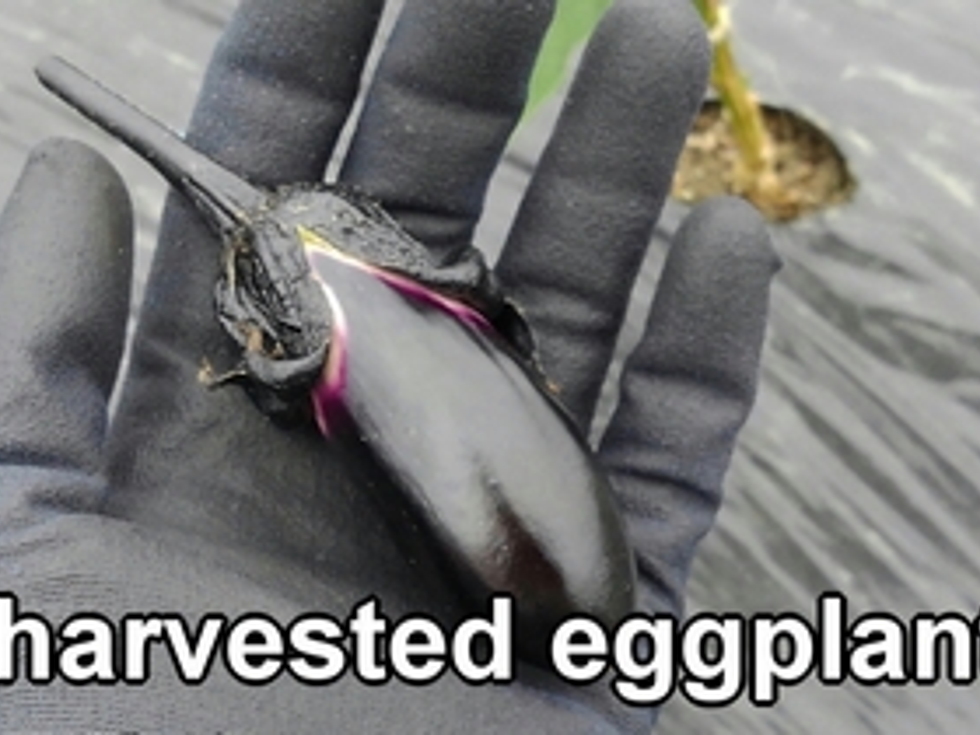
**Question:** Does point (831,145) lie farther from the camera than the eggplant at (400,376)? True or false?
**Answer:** True.

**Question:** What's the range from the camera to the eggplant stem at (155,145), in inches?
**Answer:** It's 13.6 in away.

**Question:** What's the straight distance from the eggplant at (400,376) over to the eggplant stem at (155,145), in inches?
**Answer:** approx 2.4 in

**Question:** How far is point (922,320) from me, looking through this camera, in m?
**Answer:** About 0.430 m.

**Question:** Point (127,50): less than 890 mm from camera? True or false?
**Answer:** True.

